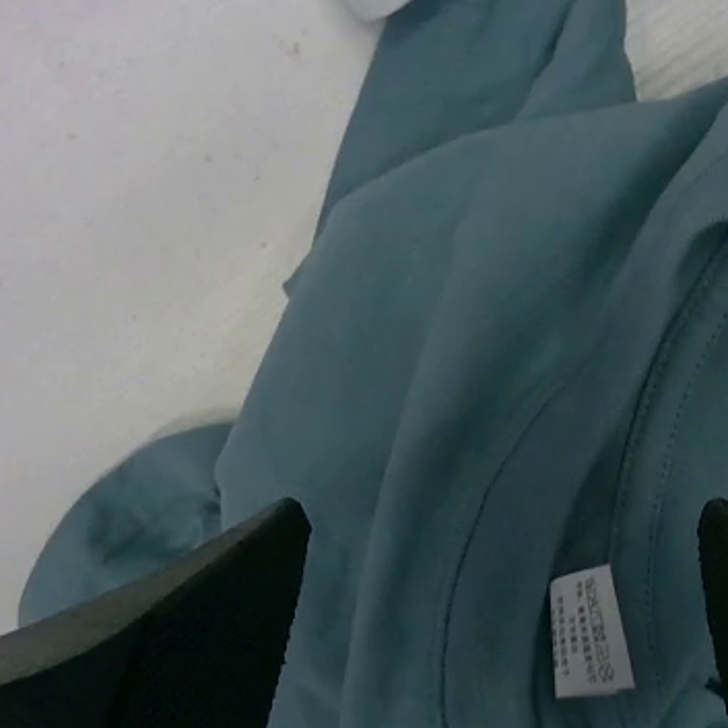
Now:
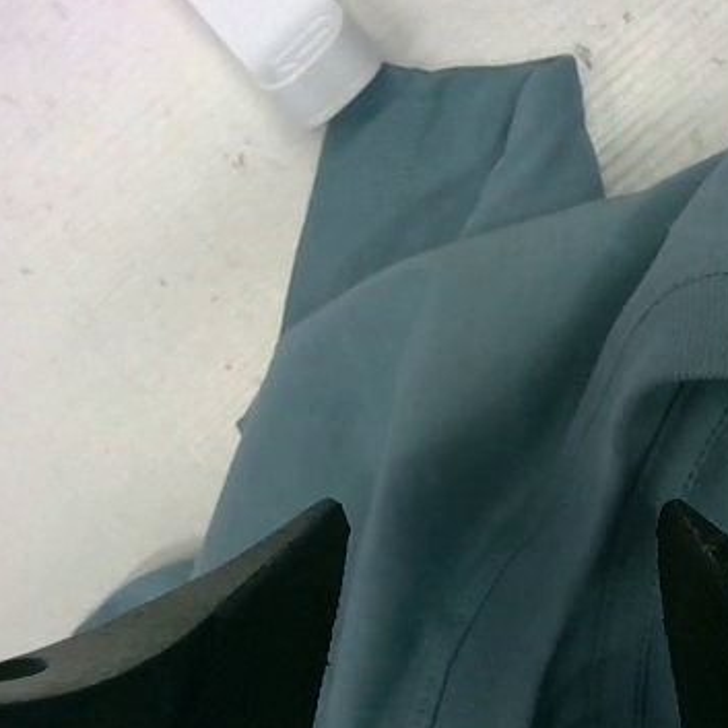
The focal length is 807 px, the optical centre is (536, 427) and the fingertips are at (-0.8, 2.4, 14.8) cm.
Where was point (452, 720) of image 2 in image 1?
[487, 540]
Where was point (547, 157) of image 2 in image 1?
[594, 64]
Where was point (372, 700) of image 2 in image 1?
[413, 523]
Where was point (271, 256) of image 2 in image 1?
[316, 142]
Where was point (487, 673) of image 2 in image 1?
[522, 498]
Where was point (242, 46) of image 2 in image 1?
out of view
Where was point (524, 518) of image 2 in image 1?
[564, 363]
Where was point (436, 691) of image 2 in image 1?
[472, 515]
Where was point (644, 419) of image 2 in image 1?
[694, 259]
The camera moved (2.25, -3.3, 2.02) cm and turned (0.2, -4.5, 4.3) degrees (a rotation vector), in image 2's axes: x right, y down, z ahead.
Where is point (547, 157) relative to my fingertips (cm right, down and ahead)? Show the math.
Match in image 1: (594, 64)
Lens distortion: small
With the camera's turn undone = (594, 64) rotated by (-0.2, 4.5, -4.3) degrees = (630, 59)
Shift in y = 59 − 157 = -98 px
Pixels from centre = 59 − 427 = -368 px
Depth = (focal length × move down − pixels from centre × move ahead) / shift = (807 × (-3.3) − (-368) × 2.02) / (-98) = (-2663.1 − (-743.36)) / (-98) = -1919.74 / (-98) = 19.6 cm
Right of the camera = (x − centre x) × depth / focal length = (547 − 536) × 19.6 / 807 = 0.3 cm
Down from the camera = (y − centre y) × depth / focal length = (157 − 427) × 19.6 / 807 = -6.6 cm
From the fingertips = (right, down, depth) − fingertips = (0.3, -6.6, 19.6) − (-0.8, 2.4, 14.8) = (1.1, -9.0, 4.8) cm
Between the fingers? no
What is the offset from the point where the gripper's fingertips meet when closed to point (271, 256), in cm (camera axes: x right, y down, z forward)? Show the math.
Match in image 1: (316, 142)
Lens distortion: small
With the camera's turn undone = (316, 142) rotated by (-0.2, 4.5, -4.3) degrees = (363, 165)
Shift in x = 363 − 271 = 92 px
Pixels from centre = 363 − 536 = -173 px
Depth = (focal length × move right − pixels from centre × move ahead) / shift = (807 × 2.25 − (-173) × 2.02) / 92 = (1815.75 − (-349.46)) / 92 = 2165.21 / 92 = 23.5 cm
Right of the camera = (x − centre x) × depth / focal length = (271 − 536) × 23.5 / 807 = -7.7 cm
Down from the camera = (y − centre y) × depth / focal length = (256 − 427) × 23.5 / 807 = -5.0 cm
From the fingertips = (right, down, depth) − fingertips = (-7.7, -5.0, 23.5) − (-0.8, 2.4, 14.8) = (-6.9, -7.4, 8.7) cm
Between the fingers? no
